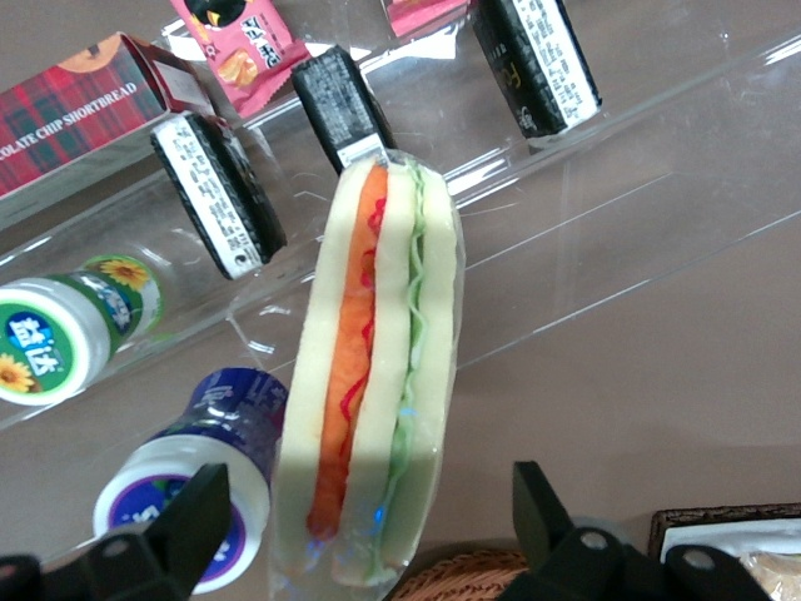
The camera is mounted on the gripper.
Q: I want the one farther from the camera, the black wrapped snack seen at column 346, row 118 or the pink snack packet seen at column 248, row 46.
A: I'd go with the pink snack packet.
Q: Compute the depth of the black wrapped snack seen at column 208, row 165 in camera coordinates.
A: Somewhere near 8.4 inches.
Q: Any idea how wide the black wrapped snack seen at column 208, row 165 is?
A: Probably around 1.4 inches.
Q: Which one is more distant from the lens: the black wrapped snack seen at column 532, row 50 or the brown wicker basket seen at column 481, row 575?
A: The brown wicker basket is further.
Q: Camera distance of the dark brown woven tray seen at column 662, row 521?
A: 17.1 inches or so.
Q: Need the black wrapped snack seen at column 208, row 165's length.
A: I'd say 2.9 inches.
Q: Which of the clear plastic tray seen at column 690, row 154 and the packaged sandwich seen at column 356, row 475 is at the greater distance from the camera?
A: The clear plastic tray, it's more distant.
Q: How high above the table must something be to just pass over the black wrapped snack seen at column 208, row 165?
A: It reaches 5.7 inches.
